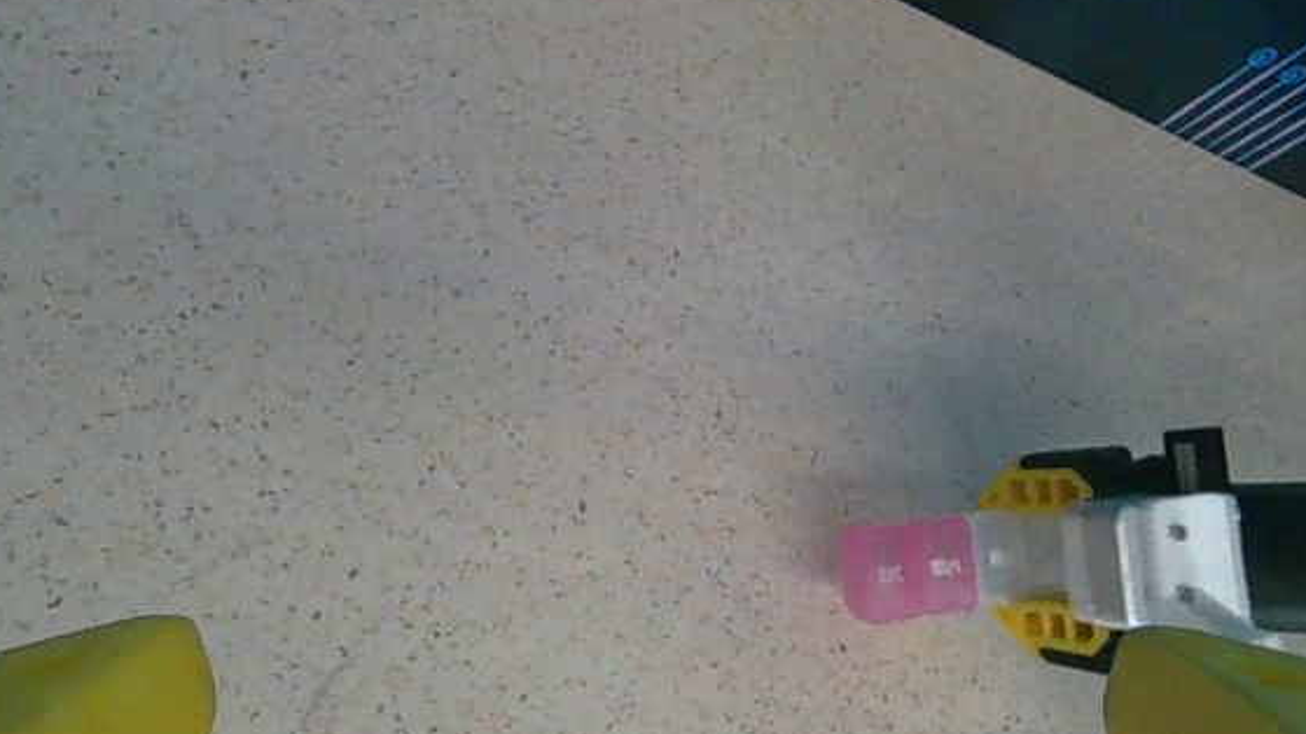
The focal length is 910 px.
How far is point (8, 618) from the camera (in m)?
0.277
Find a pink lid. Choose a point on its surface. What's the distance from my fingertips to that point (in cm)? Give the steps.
Where the fingertips would meet: pixel (654, 672), depth ≈ 9.3 cm
Pink lid: pixel (905, 571), depth ≈ 38.6 cm
Forward = object depth − fingertip depth = 38.6 − 9.3 = 29.3 cm
Right of the fingertips ≈ 11.1 cm
Down from the fingertips ≈ 6.5 cm
Total distance = √(forward² + right² + down²) = √(29.3² + 11.1² + 6.5²) = 32.0 cm
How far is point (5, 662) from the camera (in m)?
0.079
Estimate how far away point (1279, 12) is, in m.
0.635
